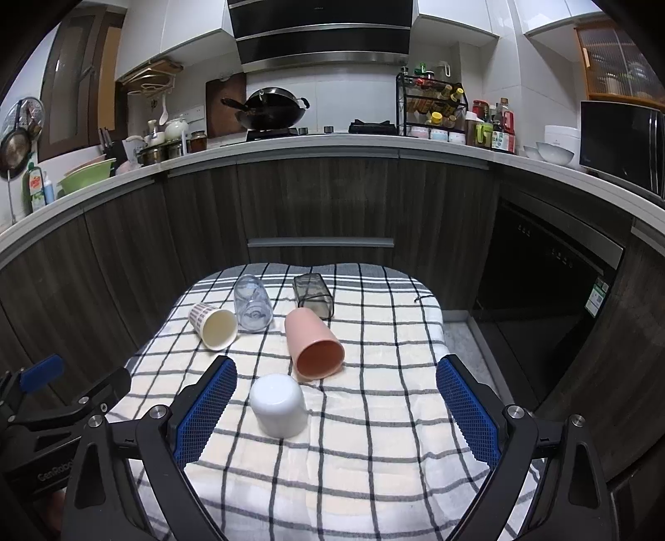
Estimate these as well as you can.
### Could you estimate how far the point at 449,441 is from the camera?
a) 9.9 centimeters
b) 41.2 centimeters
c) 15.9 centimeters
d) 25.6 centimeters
d) 25.6 centimeters

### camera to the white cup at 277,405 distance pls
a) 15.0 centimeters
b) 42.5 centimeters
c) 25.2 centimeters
c) 25.2 centimeters

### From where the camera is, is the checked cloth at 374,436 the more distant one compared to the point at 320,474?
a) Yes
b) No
a) Yes

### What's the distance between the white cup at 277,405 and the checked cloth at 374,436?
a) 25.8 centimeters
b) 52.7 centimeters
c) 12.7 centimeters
c) 12.7 centimeters

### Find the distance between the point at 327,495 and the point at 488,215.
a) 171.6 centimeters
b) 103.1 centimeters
b) 103.1 centimeters

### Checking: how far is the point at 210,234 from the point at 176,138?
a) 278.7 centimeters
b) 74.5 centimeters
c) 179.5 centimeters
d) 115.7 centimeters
b) 74.5 centimeters

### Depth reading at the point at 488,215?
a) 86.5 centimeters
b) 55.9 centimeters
a) 86.5 centimeters

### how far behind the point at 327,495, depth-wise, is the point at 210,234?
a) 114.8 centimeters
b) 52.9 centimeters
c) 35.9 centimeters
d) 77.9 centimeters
d) 77.9 centimeters

